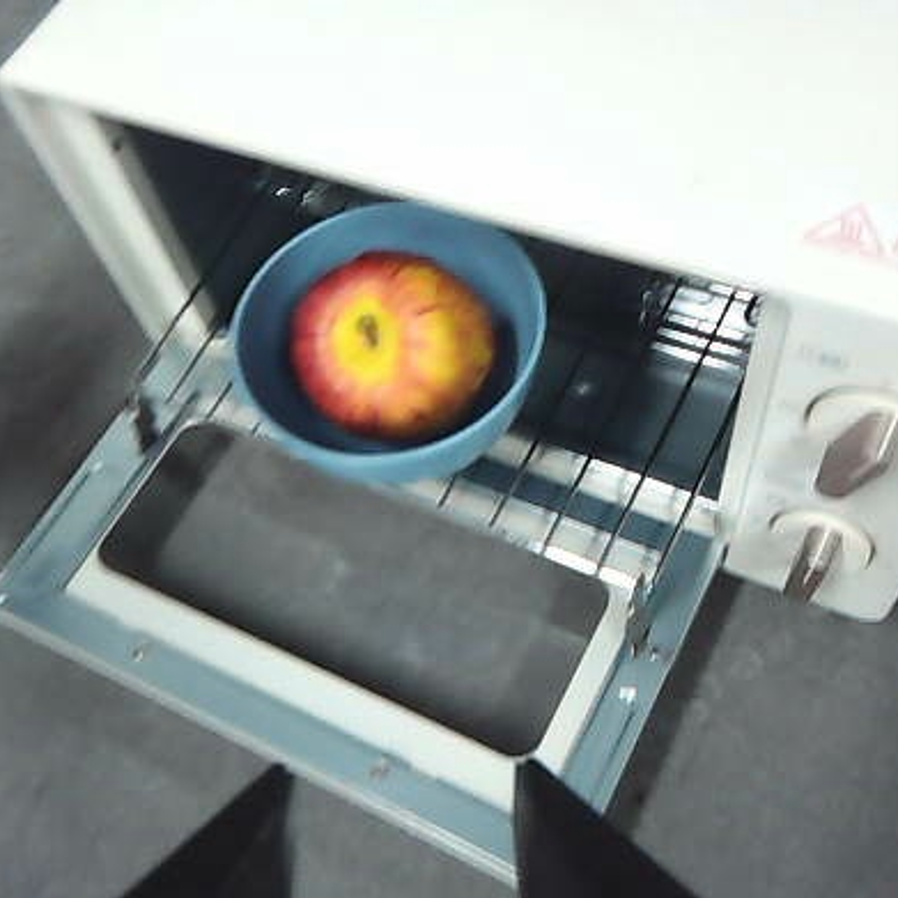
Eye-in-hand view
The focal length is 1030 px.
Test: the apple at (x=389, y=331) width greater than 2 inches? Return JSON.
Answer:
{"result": true}
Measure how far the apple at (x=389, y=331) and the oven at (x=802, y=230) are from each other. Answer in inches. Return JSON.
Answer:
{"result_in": 5.5}
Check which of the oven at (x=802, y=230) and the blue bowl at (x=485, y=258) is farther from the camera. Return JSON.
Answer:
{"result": "blue bowl"}
